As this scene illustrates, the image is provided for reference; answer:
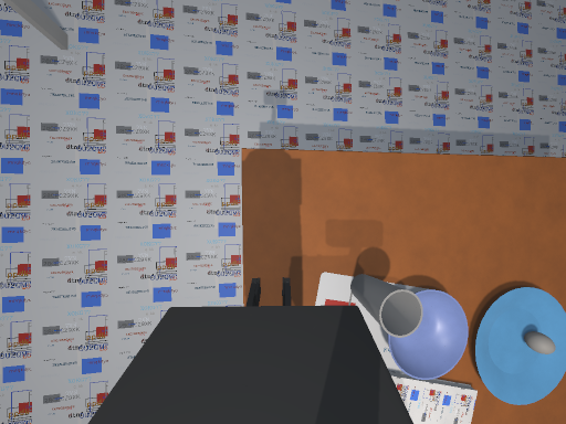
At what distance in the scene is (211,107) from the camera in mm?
1237

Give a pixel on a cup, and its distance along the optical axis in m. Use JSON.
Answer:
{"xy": [395, 309], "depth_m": 0.324}

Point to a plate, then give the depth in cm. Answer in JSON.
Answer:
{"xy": [511, 350], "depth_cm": 42.7}

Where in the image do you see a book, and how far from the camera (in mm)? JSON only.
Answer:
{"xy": [436, 400], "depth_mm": 390}

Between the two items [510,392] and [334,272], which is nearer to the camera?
[334,272]

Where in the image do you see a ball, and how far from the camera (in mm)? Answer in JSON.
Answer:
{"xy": [540, 342], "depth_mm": 400}

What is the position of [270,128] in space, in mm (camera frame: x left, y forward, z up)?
(83, 1285, 542)

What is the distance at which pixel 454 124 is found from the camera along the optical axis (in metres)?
1.471

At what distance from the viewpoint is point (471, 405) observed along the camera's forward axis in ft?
1.314

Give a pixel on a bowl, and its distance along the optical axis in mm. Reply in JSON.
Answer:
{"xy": [432, 338], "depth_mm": 397}

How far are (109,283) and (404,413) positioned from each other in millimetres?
1554

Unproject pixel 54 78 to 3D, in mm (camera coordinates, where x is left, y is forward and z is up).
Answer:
(1295, 1122, 756)

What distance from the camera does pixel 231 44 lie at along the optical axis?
1.256m

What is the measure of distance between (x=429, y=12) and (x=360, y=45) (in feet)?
2.026

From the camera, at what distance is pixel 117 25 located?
1168 mm

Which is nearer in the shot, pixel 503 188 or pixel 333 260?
pixel 333 260

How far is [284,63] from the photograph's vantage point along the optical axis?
130.1cm

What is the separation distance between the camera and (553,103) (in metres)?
1.595

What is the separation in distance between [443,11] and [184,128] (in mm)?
2061

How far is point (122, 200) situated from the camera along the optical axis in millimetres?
1164

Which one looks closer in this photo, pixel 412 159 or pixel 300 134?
pixel 412 159

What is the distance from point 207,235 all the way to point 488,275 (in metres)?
1.213
